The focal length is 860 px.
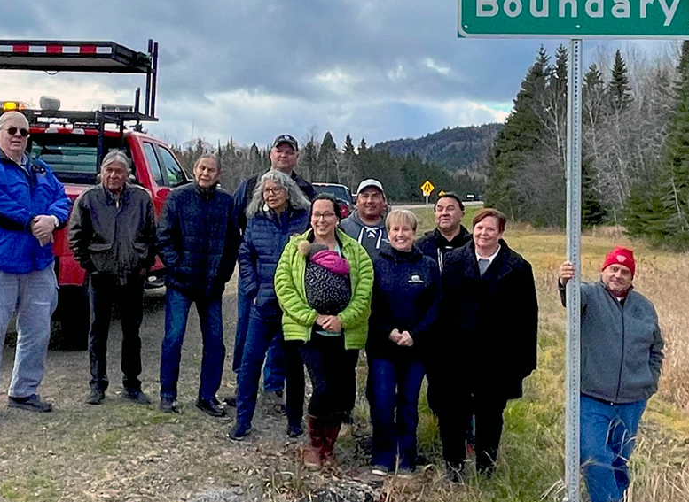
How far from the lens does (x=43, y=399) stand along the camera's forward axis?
590 cm

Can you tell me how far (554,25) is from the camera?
3845 mm

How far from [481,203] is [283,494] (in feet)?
218

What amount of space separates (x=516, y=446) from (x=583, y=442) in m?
1.07

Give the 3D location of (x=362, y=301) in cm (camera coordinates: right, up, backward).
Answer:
(10, -29, -496)

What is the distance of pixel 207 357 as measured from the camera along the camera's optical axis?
19.8 ft

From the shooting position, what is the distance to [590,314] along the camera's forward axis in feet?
14.6

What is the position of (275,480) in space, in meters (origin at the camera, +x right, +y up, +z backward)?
(-0.38, -1.26, -4.75)

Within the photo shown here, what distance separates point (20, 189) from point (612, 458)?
150 inches

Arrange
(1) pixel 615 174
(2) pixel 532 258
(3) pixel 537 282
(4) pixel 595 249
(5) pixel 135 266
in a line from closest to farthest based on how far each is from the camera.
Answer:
(5) pixel 135 266 → (3) pixel 537 282 → (2) pixel 532 258 → (4) pixel 595 249 → (1) pixel 615 174

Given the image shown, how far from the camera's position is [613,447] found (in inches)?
179

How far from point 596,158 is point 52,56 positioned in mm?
43547

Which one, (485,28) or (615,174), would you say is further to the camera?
(615,174)

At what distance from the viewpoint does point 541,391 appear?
7.48m

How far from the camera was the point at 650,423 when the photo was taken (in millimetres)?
6686

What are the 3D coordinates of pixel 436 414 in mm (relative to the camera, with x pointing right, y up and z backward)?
(513, -921, -4948)

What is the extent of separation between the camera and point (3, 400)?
589 cm

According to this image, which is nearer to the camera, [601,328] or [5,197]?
[601,328]

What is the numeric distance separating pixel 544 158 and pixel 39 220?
49717 mm

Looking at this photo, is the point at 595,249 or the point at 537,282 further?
the point at 595,249

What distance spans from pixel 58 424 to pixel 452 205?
2.88m

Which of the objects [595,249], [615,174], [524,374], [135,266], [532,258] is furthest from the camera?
[615,174]

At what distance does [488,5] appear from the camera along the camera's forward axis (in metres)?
3.86
